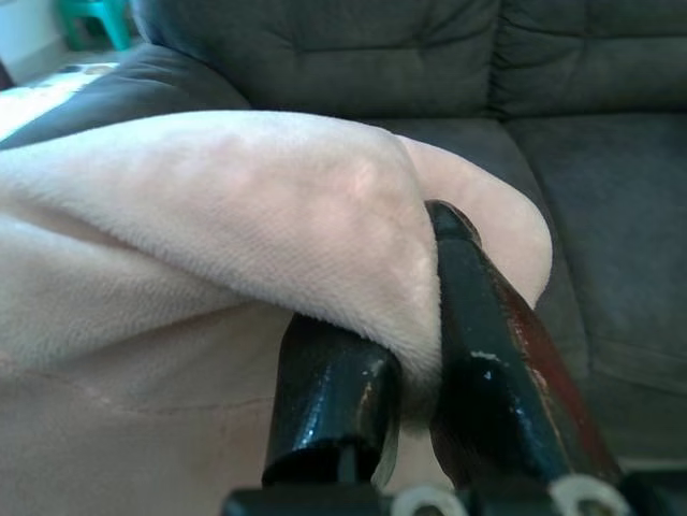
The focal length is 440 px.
Query: Which of these is closer to the viewer: the spot at pixel (563, 58) or the spot at pixel (549, 493)?
Result: the spot at pixel (549, 493)
Query: Distance of the spot at pixel (37, 303) from the lens?
Result: 71 millimetres
Query: How much distance separates the camera from the spot at pixel (488, 20)?
Result: 801 millimetres
Query: What is the depth separation between the spot at pixel (257, 215) and the spot at pixel (594, 246), the farther of the two?
Result: 497 millimetres
Query: Quick one: depth of the spot at pixel (156, 300)?
Result: 67 millimetres
